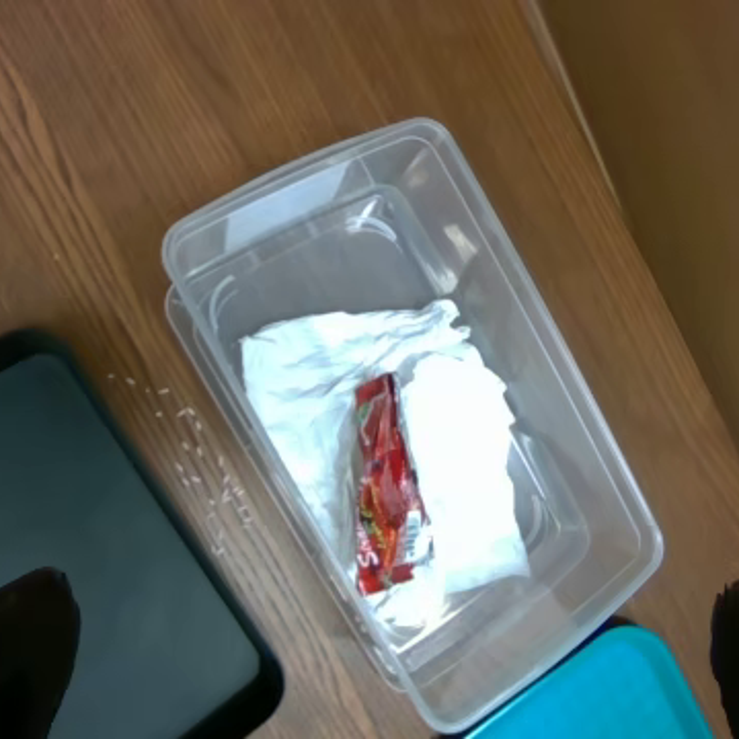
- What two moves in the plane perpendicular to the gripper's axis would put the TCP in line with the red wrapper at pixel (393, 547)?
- left by 0.4 centimeters, then down by 20.5 centimeters
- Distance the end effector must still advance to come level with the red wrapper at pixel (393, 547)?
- 25.0 centimeters
